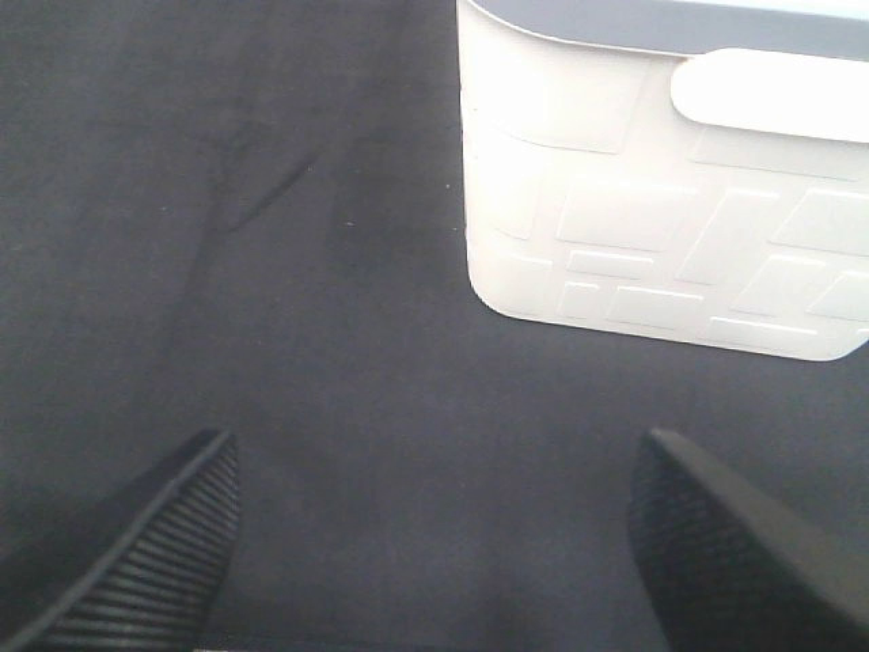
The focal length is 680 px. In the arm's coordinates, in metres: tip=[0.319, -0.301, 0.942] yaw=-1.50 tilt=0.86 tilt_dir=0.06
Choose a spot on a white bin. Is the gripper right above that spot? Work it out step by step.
White bin: pixel (664, 175)
Spot straight below the gripper: (414, 595)
Error right in the image ≈ 0.088 m
Error up in the image ≈ 0.130 m
Image right, in the arm's axes = (cos(yaw), sin(yaw)) = (cos(-1.50), sin(-1.50)) = (0.071, -0.997)
Image up, in the arm's axes = (-sin(yaw), cos(yaw)) = (0.997, 0.071)
Move = error right × image right + error up × image up = 0.088 × (0.071, -0.997) + 0.130 × (0.997, 0.071) = (0.136, -0.079) m
New position = tip + move = (0.319, -0.301) + (0.136, -0.079) = (0.455, -0.380) m
Distance to move = √(0.136² + (-0.079)²) = 0.157 m
Lined up (within 0.02 m)? 0.157 ≥ 0.02, so no
